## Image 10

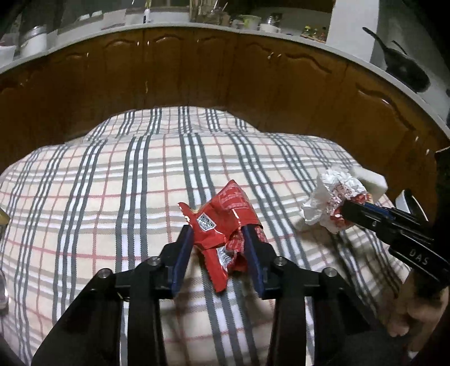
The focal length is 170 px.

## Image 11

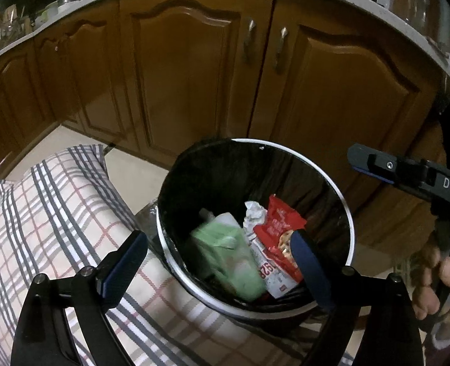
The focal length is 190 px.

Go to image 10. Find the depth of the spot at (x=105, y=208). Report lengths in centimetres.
16.3
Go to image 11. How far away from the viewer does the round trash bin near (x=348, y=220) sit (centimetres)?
17.7
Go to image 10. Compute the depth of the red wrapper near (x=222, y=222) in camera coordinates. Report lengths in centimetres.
13.1
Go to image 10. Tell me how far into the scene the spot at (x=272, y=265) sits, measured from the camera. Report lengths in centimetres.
7.3
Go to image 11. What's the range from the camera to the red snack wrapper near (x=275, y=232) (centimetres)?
22.4
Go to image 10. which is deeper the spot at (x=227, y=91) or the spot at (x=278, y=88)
spot at (x=227, y=91)
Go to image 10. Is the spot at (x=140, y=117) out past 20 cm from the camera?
Yes
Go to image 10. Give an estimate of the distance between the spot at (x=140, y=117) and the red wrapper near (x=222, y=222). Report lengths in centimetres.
41.3
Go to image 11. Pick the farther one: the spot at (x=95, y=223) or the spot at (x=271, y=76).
spot at (x=271, y=76)
